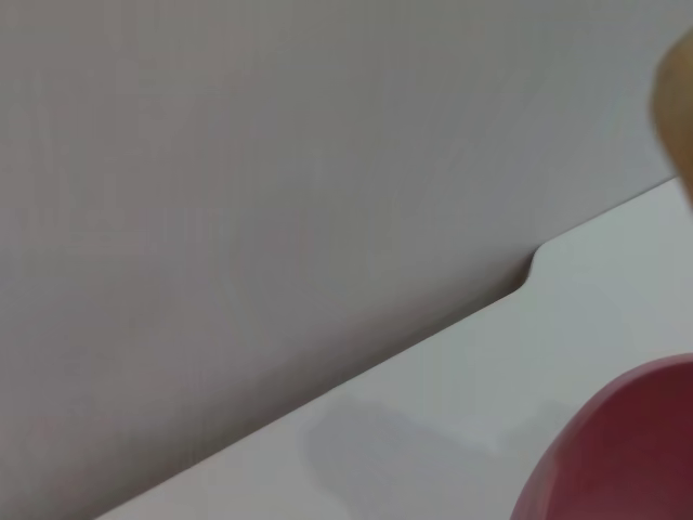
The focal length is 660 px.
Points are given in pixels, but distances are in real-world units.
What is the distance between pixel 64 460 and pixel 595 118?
352 mm

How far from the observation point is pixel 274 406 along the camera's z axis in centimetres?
37.6

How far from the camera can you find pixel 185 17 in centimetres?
21.3

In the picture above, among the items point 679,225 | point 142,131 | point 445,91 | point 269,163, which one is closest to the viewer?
point 142,131

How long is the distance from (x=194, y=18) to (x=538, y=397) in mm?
266

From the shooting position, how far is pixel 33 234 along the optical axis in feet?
0.739

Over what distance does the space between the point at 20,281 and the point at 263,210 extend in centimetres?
9.8

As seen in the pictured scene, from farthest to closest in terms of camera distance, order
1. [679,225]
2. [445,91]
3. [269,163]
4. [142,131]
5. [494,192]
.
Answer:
[679,225]
[494,192]
[445,91]
[269,163]
[142,131]

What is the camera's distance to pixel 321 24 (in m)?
0.245

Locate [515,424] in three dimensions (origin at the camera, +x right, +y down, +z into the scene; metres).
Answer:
(0.094, 0.086, 0.352)

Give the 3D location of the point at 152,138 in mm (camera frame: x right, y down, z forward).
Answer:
(-65, -43, 230)

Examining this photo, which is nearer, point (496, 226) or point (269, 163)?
point (269, 163)

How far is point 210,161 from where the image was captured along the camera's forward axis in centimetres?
25.2

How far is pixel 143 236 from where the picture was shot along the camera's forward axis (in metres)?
0.253

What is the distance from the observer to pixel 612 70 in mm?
391

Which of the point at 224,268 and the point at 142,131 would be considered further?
the point at 224,268

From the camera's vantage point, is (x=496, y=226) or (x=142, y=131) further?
(x=496, y=226)

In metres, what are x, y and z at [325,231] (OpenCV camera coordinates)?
(-0.007, -0.015, 0.317)

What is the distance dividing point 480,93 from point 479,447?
0.586 feet

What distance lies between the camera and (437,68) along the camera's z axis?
0.298 metres

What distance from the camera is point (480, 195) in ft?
1.258

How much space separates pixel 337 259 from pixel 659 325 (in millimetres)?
220

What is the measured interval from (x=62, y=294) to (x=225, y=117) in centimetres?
8.9
